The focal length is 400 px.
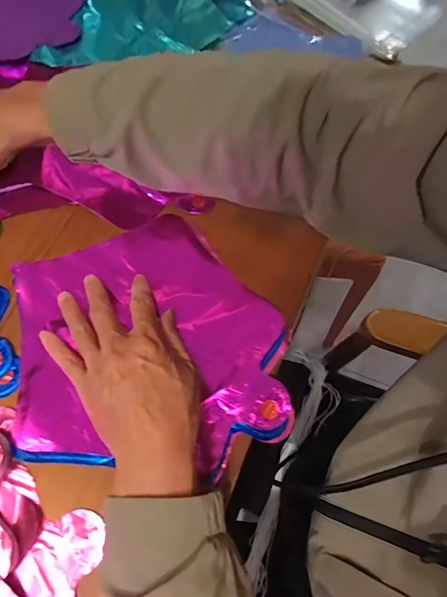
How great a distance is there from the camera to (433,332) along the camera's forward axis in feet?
1.758

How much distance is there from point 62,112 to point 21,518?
314 millimetres

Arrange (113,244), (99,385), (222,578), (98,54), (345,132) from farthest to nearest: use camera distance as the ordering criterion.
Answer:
(98,54), (113,244), (99,385), (345,132), (222,578)

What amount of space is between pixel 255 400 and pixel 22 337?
0.213 m

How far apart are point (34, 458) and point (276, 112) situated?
313 mm

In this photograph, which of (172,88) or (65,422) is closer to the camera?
(172,88)

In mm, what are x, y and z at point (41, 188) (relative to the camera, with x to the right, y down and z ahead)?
(-186, -112, 404)

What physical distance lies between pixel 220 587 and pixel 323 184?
0.902 feet

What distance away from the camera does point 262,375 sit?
338mm

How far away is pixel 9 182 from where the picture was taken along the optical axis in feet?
1.308

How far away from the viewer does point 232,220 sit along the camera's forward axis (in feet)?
1.355

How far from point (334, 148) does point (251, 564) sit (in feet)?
1.675

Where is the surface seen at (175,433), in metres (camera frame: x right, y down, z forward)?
(-0.034, 0.096, 0.278)

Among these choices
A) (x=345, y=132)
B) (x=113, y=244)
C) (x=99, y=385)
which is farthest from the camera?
(x=113, y=244)

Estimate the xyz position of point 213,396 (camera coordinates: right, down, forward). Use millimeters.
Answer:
(-8, 83, 332)

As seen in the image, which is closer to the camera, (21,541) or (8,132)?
(21,541)

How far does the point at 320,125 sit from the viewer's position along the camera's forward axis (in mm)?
265

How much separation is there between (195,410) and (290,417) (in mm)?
83

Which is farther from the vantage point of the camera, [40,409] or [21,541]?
[40,409]

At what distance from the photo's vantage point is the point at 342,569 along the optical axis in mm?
285

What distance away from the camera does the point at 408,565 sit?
0.888ft

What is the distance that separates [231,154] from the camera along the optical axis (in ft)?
0.998

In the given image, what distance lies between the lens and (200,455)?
0.312 metres
